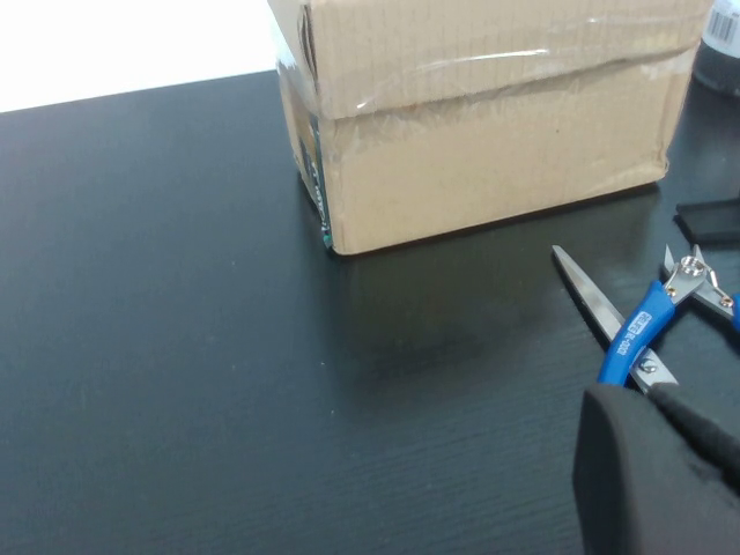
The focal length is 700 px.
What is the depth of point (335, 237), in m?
0.36
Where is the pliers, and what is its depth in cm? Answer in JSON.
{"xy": [692, 278], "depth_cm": 32.4}
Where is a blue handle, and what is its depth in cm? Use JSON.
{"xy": [656, 309], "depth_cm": 30.4}
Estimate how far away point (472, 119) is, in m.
0.33
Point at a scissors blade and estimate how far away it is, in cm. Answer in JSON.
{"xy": [651, 372], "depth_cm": 28.5}
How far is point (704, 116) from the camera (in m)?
0.45
